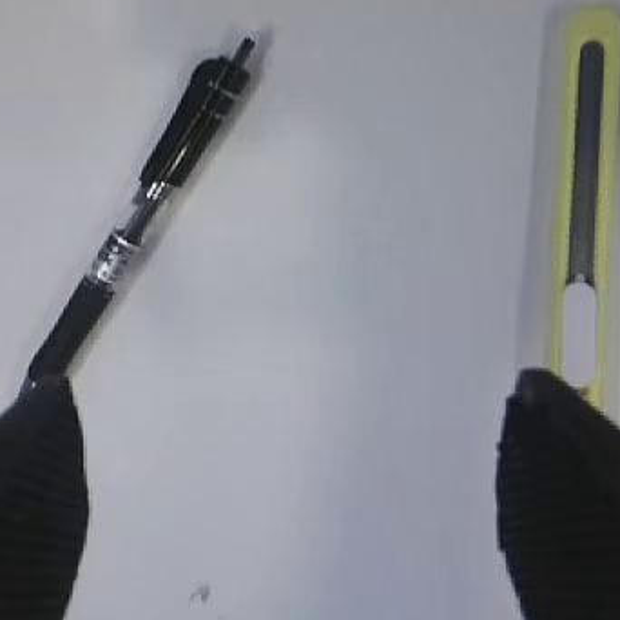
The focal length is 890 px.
What is the distance between the camera and the yellow utility knife at pixel column 593, row 29?
Answer: 24.5 cm.
Tell me which way, left or right, the TCP should go for the yellow utility knife at pixel column 593, row 29.
Answer: Right.
